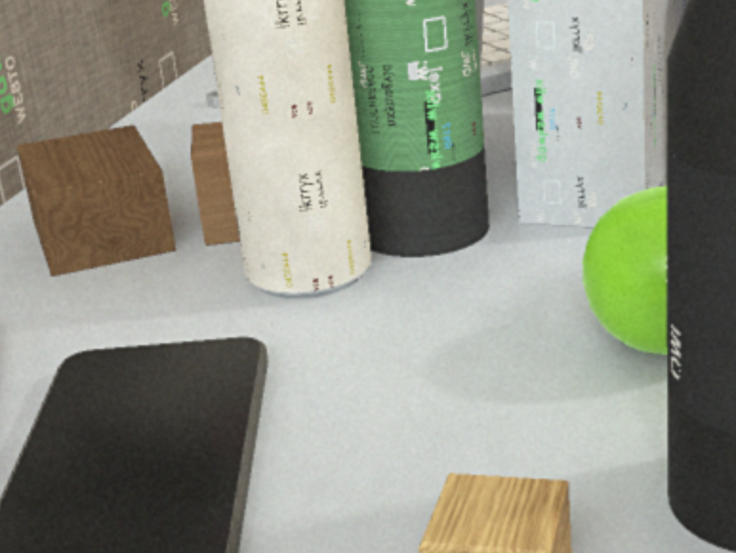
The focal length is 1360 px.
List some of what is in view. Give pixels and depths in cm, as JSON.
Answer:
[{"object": "can", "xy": [288, 119], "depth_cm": 52.6}, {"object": "bottle", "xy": [407, 0], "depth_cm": 54.1}, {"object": "phone", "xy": [122, 494], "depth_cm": 42.9}]

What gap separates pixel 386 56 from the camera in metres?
0.552

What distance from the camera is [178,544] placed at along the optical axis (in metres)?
0.402

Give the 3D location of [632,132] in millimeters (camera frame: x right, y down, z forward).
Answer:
(113, -62, 573)

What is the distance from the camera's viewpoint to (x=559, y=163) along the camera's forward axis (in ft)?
1.939

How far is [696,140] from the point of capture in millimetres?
339

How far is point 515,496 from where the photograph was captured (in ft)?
1.181

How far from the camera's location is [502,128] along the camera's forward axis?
2.399 feet

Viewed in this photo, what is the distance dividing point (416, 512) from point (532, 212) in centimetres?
22.2

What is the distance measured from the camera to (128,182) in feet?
1.970

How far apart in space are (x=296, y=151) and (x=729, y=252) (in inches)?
8.93

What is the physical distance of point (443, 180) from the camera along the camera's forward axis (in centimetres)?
57.5

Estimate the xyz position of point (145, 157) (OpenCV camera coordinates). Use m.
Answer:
(-0.098, -0.053, 0.620)
